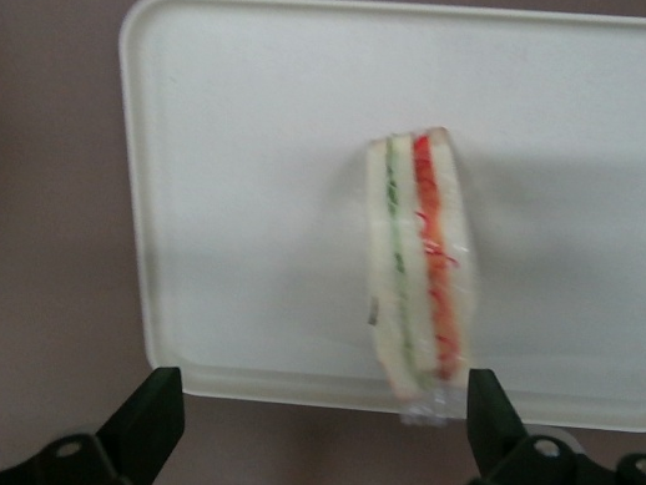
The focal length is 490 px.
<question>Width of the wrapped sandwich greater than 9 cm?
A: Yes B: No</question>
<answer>B</answer>
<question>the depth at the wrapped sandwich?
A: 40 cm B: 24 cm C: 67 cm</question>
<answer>B</answer>
